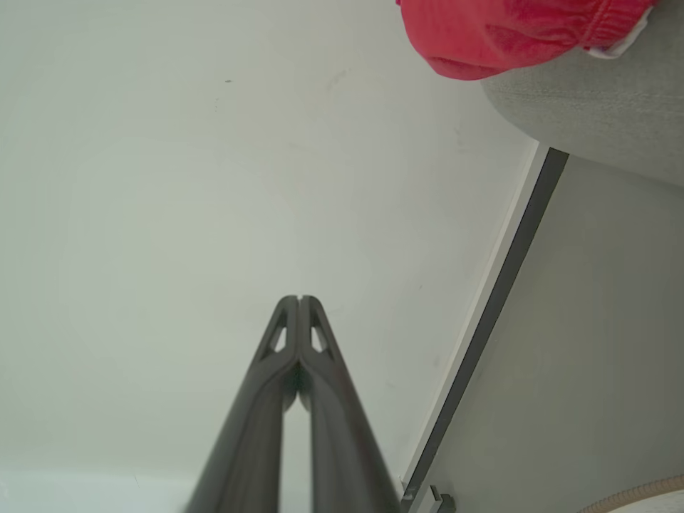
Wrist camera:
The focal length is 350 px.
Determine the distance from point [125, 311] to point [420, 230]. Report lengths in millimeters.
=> Straight line: 618 mm.
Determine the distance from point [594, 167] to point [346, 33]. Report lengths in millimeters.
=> Straight line: 449 mm.
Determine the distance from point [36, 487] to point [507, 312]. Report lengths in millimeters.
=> Straight line: 1377 mm.
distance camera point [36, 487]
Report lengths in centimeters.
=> Roughly 85.0 cm from the viewpoint.
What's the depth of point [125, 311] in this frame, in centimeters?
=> About 66.8 cm from the camera.
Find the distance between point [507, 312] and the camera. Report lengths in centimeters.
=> That's 78.1 cm.
